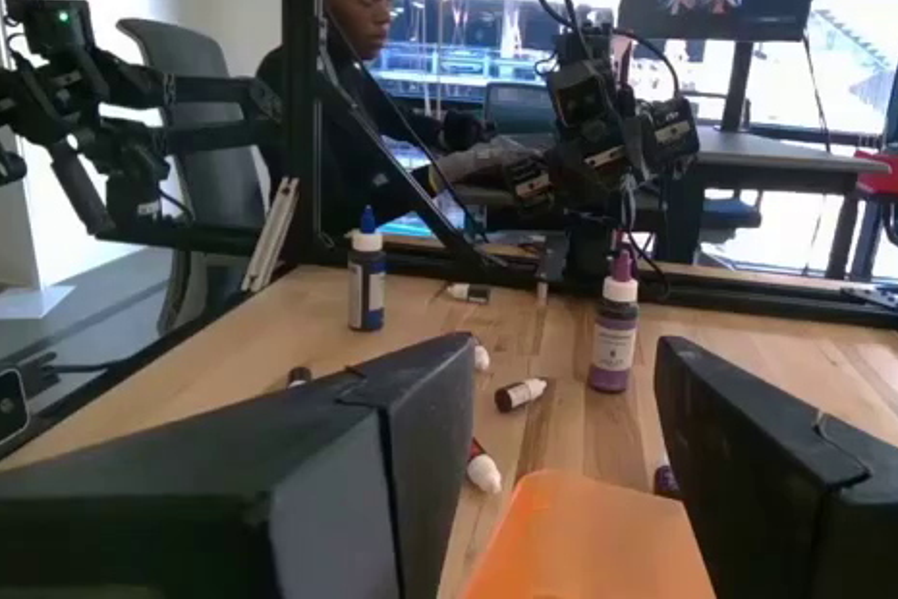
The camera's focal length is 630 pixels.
Which way should a wrist camera swing, left or right, to re-center its view from the white cap at 483,470 to the bottle at 620,292?
(a) right (b) left
=> a
From the camera's view, to catch the white cap at 483,470 before it topples sideways into the bottle at 620,292, put the support on its left or right side?
(a) right (b) left
=> a
If y counts upward from the bottom of the image, does min(y of the white cap at 483,470, y of the bottle at 620,292) equal the y of the white cap at 483,470?
(a) yes (b) no
=> a
